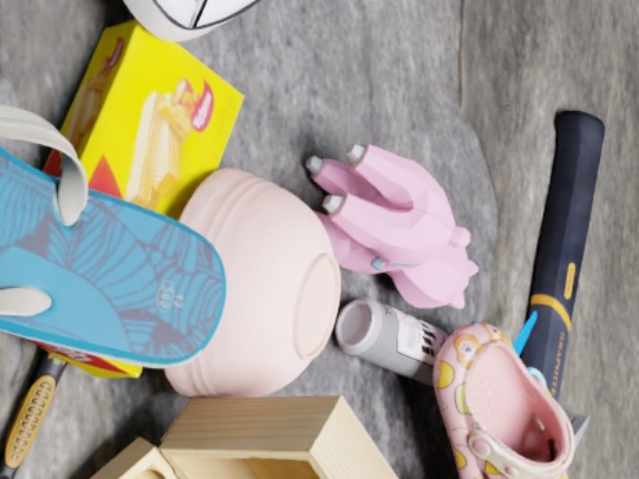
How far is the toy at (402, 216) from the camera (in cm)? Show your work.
Edges: (306, 161), (463, 307)
Physical span ~ 15.0 cm
Span in the image = sqrt((463 - 306)**2 + (307 - 161)**2) = 214 px
Focal length ~ 1270 px
Depth = focal length * physical span / span in the image = 1270 * 15.0 / 214 = 89.0 cm
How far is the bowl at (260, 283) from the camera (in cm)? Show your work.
Edges: (240, 170), (240, 396)
Physical span ~ 14.2 cm
Span in the image = 396 - 170 = 226 px
Depth = focal length * physical span / span in the image = 1270 * 14.2 / 226 = 79.8 cm
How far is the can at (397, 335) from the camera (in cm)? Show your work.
Edges: (337, 317), (435, 356)
Physical span ~ 7.9 cm
Span in the image = sqrt((435 - 337)**2 + (356 - 317)**2) = 105 px
Depth = focal length * physical span / span in the image = 1270 * 7.9 / 105 = 95.6 cm
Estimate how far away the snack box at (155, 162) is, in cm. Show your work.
Edges: (178, 44), (60, 357)
Physical span ~ 20.0 cm
Span in the image = sqrt((178 - 60)**2 + (357 - 44)**2) = 335 px
Depth = focal length * physical span / span in the image = 1270 * 20.0 / 335 = 75.8 cm
